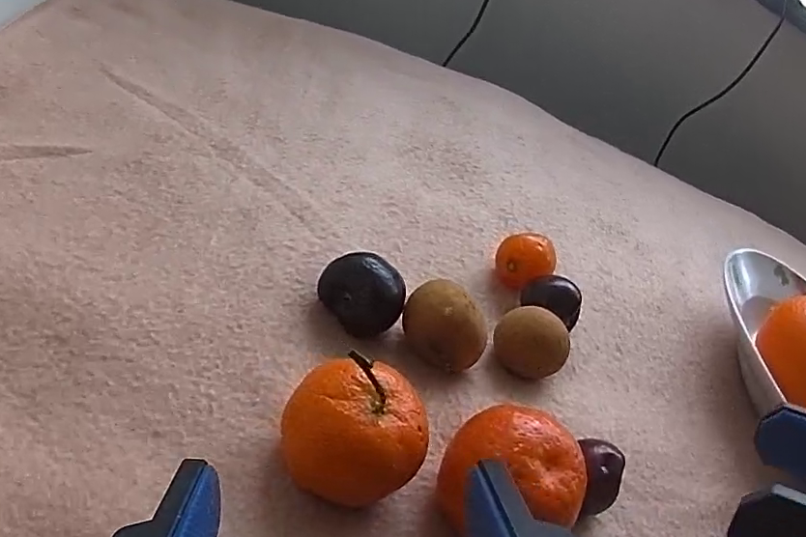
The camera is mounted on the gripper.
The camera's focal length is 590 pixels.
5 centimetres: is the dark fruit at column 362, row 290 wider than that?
No.

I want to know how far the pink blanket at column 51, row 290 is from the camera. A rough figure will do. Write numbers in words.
Sixteen centimetres.

